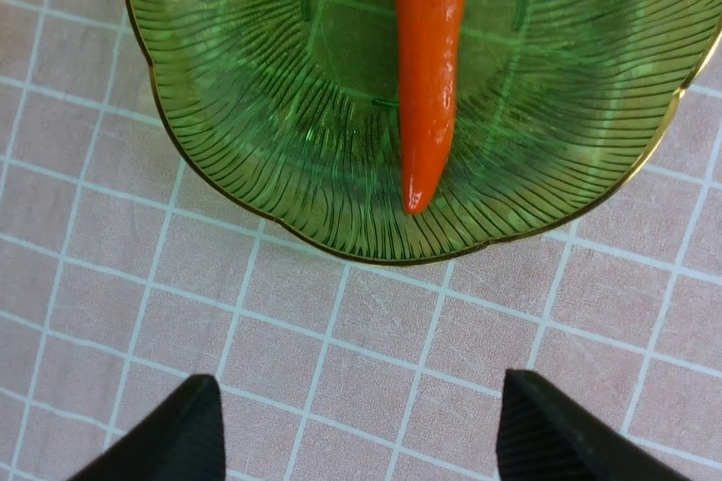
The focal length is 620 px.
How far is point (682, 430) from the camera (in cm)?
28.2
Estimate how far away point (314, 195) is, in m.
0.293
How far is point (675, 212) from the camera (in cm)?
28.1
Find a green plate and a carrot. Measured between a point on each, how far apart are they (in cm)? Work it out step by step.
Green plate: pixel (274, 69), depth: about 30.6 cm
Carrot: pixel (432, 79), depth: about 26.9 cm
Difference across the image: about 7.4 cm
Depth difference = 30.6 - 26.9 = 3.7 cm
Total distance = sqrt(difference across the image^2 + depth difference^2) = sqrt(7.4^2 + 3.7^2) = 8.3 cm
